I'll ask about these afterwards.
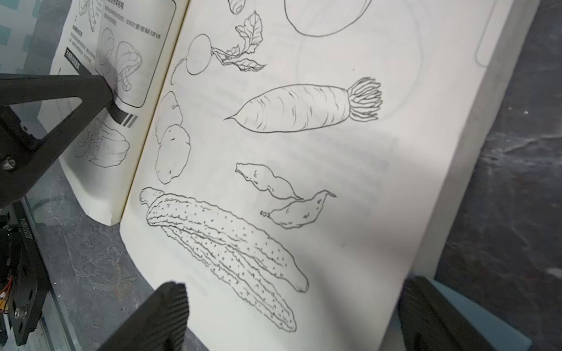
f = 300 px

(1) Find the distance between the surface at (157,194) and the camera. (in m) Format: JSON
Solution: {"result_m": 0.192}
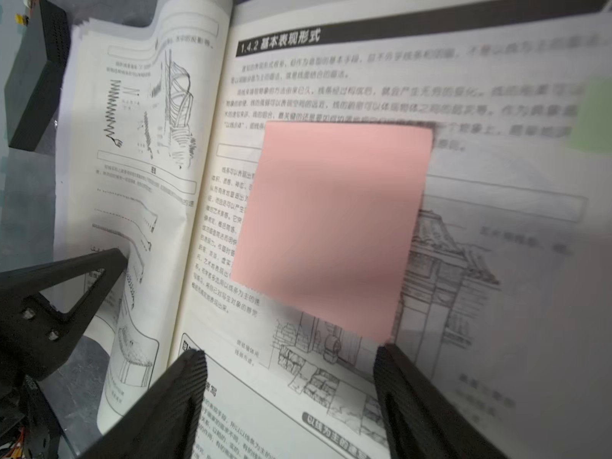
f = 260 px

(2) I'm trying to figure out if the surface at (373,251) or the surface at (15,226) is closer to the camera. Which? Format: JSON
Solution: {"result": "surface at (373,251)"}
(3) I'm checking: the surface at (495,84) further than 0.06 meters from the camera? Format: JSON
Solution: {"result": true}
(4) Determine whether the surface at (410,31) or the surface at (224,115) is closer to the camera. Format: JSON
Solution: {"result": "surface at (410,31)"}
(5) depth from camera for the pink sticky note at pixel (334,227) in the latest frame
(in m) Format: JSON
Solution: {"result_m": 0.112}
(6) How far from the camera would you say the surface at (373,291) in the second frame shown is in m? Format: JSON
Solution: {"result_m": 0.106}
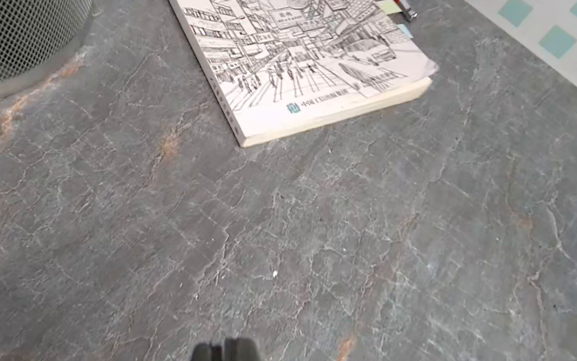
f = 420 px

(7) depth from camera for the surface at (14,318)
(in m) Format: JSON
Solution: {"result_m": 0.215}
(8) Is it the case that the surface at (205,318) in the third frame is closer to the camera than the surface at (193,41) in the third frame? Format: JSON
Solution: {"result": true}
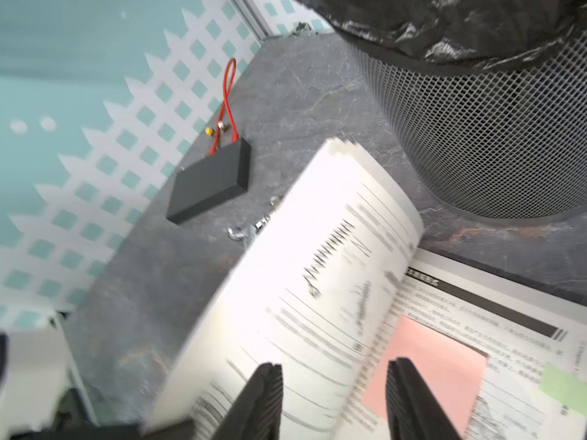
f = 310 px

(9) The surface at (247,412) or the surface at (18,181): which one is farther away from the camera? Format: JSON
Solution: {"result": "surface at (18,181)"}
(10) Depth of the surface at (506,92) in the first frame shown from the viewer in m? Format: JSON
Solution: {"result_m": 0.094}
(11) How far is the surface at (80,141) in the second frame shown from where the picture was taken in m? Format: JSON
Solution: {"result_m": 0.213}
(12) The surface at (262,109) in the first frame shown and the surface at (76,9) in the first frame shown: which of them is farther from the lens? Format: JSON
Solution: {"result": "surface at (76,9) in the first frame shown"}
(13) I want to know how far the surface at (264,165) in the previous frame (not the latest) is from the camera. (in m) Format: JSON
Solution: {"result_m": 0.320}
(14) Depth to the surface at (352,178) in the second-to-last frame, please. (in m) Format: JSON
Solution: {"result_m": 0.341}
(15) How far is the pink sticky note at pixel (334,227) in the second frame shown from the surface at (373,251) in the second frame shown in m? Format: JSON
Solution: {"result_m": 0.019}
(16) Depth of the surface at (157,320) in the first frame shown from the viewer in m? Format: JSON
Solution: {"result_m": 0.085}
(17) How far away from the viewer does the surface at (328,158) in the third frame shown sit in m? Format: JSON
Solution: {"result_m": 0.343}
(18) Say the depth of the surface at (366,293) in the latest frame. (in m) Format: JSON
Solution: {"result_m": 0.233}
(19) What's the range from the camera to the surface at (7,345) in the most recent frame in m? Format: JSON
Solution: {"result_m": 0.142}
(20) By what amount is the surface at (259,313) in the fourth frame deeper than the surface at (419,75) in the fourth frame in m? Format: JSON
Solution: {"result_m": 0.059}
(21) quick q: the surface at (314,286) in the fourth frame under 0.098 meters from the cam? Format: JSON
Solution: {"result": false}
